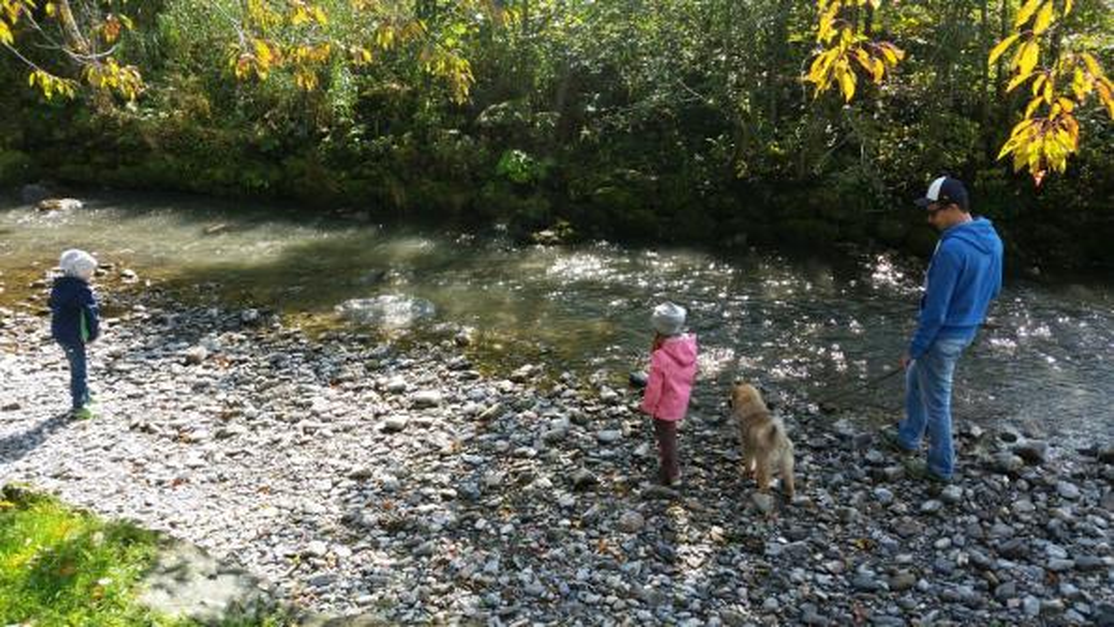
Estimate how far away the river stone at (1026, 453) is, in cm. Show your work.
Endpoints: (1010, 448), (1046, 448)
Physical size ≈ 35.8 cm
Size in pixels = 1046 − 1010 = 36 px
Focal length ≈ 790 px
Depth = focal length × physical size ÷ size in pixels = 790 × 35.8 ÷ 36 = 785.6 cm
